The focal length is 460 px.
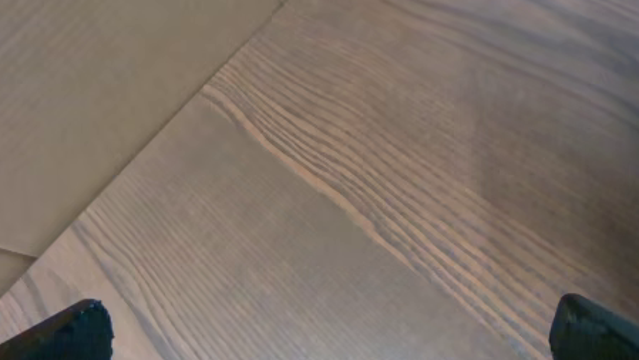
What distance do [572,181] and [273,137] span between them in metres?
0.260

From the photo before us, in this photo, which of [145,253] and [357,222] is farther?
[145,253]

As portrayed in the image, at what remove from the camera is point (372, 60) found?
1.471ft

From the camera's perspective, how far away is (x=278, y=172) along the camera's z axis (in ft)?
1.412

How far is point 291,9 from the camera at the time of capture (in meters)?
0.504

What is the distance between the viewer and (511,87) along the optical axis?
1.305ft

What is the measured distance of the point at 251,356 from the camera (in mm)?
375

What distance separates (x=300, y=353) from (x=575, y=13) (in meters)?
0.378

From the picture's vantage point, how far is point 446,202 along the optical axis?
1.237ft

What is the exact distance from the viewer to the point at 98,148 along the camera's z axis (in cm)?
45.1

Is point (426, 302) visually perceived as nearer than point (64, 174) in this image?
Yes

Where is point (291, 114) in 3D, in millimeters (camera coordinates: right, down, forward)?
(-28, -64, 450)

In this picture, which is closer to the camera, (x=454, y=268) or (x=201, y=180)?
(x=454, y=268)

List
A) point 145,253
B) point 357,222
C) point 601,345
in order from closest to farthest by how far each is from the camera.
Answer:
1. point 601,345
2. point 357,222
3. point 145,253

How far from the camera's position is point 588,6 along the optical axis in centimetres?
40.6

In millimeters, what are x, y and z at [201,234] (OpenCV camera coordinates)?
(-109, 49, 429)

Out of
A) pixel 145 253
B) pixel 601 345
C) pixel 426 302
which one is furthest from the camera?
pixel 145 253

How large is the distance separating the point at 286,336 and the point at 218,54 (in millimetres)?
293

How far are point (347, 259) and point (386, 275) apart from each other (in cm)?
3.4

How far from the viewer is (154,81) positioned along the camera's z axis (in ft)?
1.476

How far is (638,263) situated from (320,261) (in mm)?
231

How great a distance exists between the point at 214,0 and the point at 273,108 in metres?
0.120

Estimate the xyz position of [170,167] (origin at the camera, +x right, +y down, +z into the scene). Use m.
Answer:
(-0.151, -0.013, 0.467)
